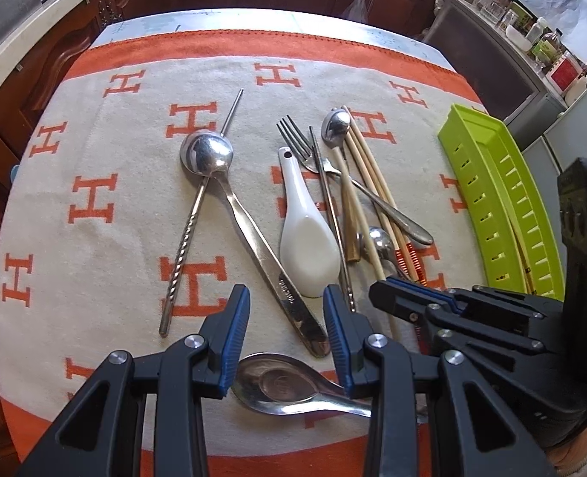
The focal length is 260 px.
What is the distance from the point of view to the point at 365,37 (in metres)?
0.333

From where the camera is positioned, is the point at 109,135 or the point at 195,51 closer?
the point at 109,135

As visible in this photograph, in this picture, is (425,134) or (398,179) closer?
(398,179)

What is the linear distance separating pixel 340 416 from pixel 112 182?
0.811 feet

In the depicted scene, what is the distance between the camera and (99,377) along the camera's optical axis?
0.055m

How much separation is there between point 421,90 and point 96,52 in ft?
1.558

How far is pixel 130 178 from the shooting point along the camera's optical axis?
0.178 m

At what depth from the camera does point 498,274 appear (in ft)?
0.636

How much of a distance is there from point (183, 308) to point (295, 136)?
16.6cm

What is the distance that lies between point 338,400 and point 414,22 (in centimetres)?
126.4

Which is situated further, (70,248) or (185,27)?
(185,27)

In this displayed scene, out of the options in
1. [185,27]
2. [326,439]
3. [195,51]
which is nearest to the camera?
[326,439]

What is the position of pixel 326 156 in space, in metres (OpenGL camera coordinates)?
(0.029, 0.071, -0.219)

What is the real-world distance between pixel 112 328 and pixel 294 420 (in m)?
0.137

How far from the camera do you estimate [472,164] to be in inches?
8.53

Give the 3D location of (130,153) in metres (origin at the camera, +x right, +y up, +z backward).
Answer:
(-0.139, 0.071, -0.184)

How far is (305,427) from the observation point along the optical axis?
0.144m

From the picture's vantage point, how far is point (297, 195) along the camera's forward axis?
185 millimetres

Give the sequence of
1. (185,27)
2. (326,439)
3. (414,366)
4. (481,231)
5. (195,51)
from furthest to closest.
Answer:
(185,27) > (195,51) > (481,231) > (326,439) > (414,366)

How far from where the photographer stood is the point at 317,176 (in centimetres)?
20.9

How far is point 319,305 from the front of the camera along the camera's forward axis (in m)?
0.176

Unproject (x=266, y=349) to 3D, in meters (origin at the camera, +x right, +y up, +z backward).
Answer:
(-0.017, -0.072, -0.159)

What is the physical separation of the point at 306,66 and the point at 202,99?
0.131 metres
